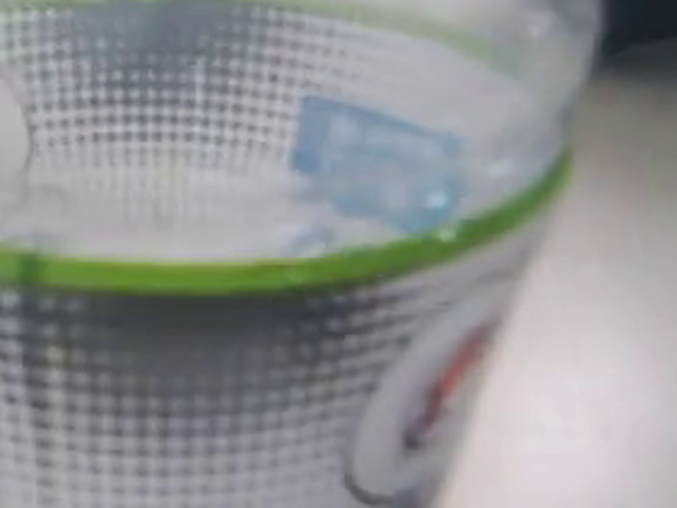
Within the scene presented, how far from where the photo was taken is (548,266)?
42.0cm

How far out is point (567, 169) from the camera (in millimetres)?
480

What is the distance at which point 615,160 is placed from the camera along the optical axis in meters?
0.52

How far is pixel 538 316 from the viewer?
386mm

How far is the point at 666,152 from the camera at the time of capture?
1.748 feet

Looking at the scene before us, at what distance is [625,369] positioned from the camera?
36.1 centimetres

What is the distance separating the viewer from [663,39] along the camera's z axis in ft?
2.28

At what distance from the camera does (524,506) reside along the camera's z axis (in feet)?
0.97
